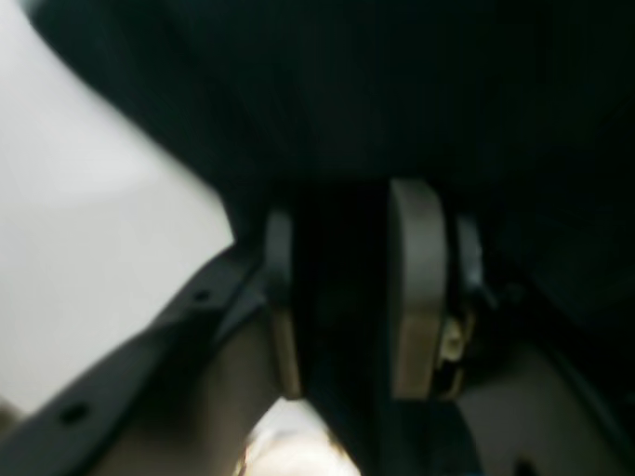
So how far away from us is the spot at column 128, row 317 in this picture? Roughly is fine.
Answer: Depth: 22 cm.
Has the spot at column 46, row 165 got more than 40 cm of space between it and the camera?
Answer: No
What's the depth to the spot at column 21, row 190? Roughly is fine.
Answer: Looks like 21 cm.
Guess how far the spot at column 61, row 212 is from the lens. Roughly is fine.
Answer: Around 21 cm.
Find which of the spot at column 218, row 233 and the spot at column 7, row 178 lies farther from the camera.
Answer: The spot at column 7, row 178, I'd say.
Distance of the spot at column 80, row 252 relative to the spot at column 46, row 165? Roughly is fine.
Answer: About 4 cm, straight-line.
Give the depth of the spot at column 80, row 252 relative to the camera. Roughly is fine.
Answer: 22 cm, roughly.
